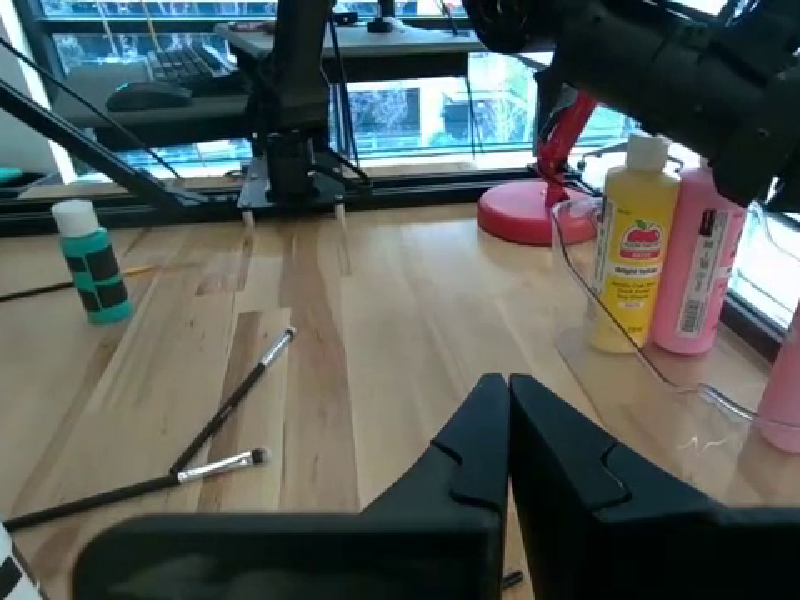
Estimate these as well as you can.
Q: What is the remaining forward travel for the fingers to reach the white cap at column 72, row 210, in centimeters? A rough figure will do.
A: 31
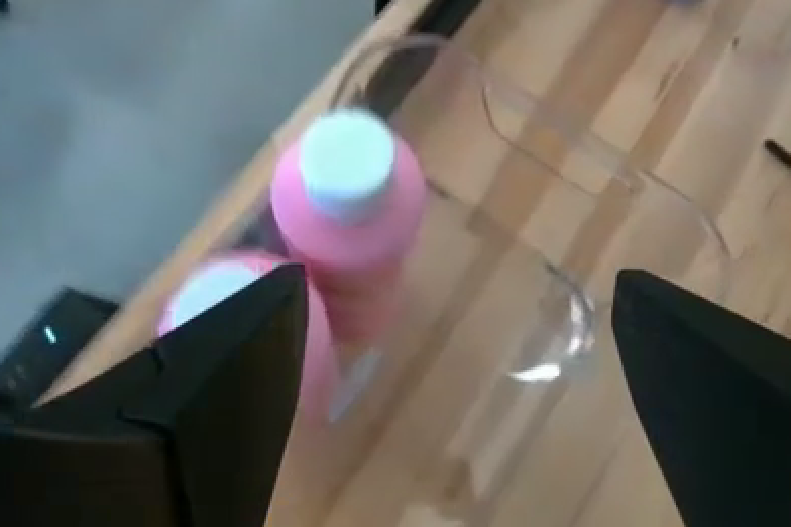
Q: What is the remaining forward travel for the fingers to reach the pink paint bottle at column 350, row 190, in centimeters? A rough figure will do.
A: 7
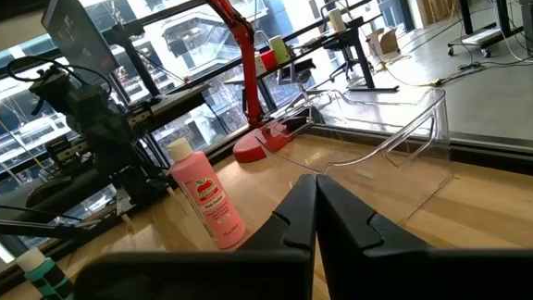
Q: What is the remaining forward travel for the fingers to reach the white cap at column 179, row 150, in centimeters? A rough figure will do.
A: 26
